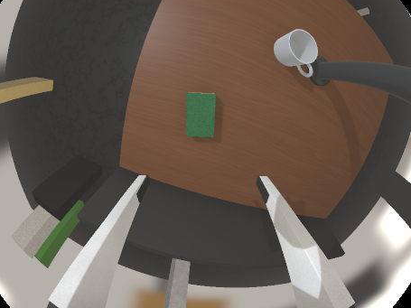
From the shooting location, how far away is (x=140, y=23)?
93.9 cm

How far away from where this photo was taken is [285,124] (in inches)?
15.81

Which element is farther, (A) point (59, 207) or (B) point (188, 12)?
(A) point (59, 207)

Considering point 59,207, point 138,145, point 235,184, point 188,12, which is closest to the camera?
point 188,12

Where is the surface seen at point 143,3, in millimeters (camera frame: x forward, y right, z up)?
(843, -552, 1374)

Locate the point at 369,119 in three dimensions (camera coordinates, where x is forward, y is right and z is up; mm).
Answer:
(373, 684, 133)

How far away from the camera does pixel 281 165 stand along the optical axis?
457 mm

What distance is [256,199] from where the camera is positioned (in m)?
0.52

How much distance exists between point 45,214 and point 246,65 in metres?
2.69

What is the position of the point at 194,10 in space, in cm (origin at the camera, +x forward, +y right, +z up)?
(27.4, -2.5, 36.8)

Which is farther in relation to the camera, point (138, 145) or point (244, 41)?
point (138, 145)

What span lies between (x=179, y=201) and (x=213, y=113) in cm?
28.3

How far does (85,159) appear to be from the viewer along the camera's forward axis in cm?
150.2

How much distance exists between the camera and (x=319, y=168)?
1.524 ft

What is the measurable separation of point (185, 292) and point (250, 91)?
1.82m

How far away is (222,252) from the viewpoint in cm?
34.1

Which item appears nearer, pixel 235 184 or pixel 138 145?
pixel 138 145

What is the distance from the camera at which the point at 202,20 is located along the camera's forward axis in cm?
28.8

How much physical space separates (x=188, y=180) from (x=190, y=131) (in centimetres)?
17.5

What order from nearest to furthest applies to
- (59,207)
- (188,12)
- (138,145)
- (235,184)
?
(188,12) → (138,145) → (235,184) → (59,207)

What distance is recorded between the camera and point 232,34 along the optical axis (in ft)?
1.00

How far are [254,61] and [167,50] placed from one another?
8.82 inches

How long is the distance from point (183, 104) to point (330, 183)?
65.3cm
